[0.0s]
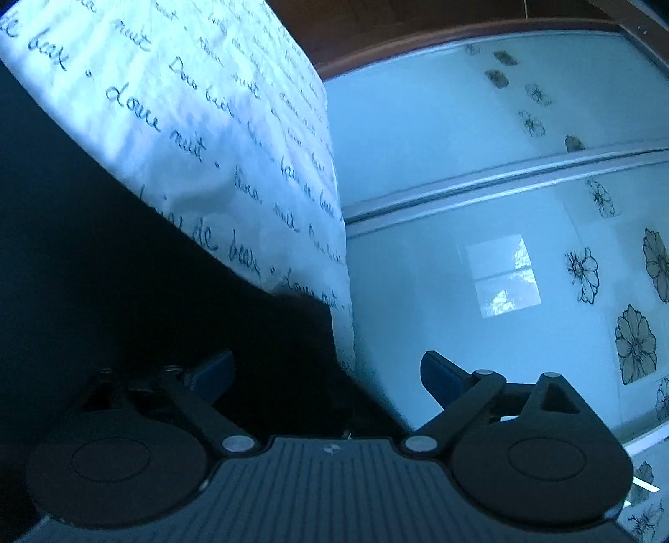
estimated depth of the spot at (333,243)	15.4 inches
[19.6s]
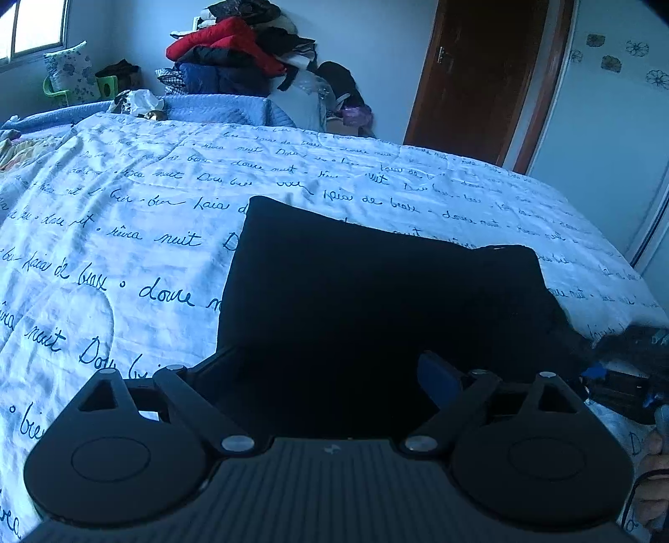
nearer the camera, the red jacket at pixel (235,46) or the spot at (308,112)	The red jacket at pixel (235,46)
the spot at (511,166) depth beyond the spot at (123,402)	78.7 inches
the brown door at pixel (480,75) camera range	71.1 inches
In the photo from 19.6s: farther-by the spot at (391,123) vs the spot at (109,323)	78.9 inches
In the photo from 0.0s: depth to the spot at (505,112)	30.9 inches
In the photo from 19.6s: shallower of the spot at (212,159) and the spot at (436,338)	The spot at (436,338)
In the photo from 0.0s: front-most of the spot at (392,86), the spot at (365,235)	The spot at (365,235)
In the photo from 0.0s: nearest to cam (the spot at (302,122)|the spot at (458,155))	The spot at (302,122)
